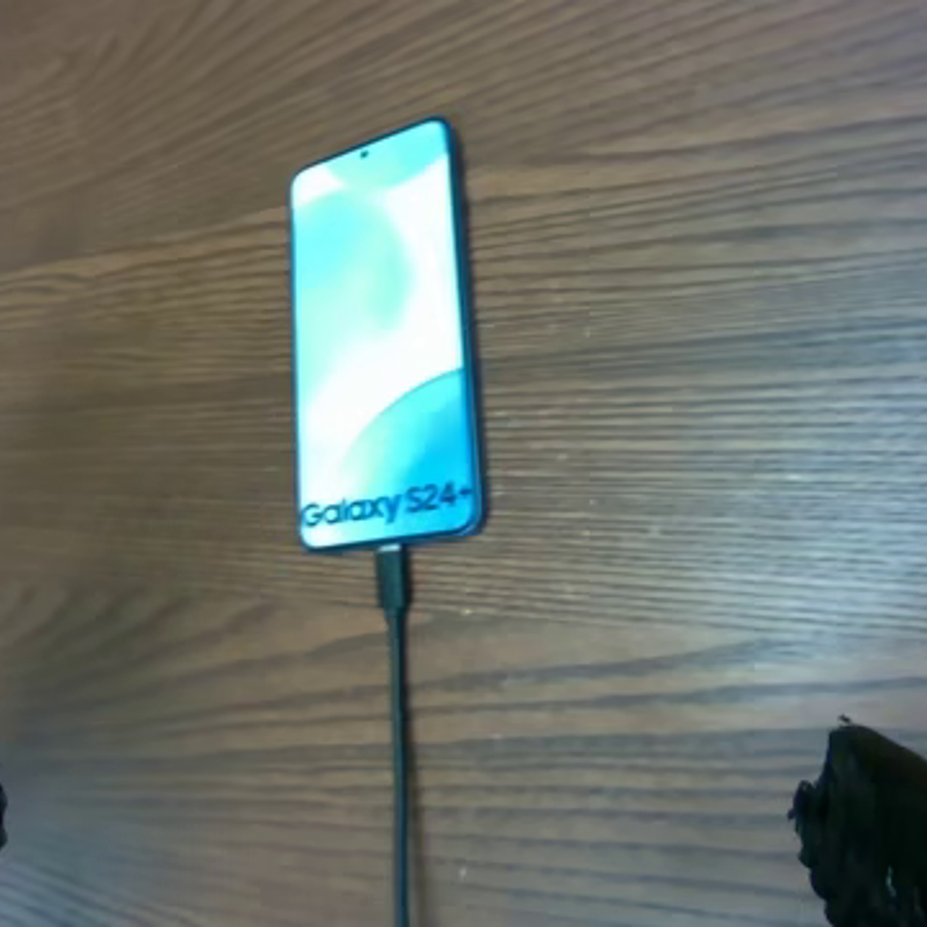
### What's the forward offset of the phone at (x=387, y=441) from the fingertips along the tool axis?
206 millimeters

### Which way is the phone from the fingertips, left or right, and how far?
12 millimeters left

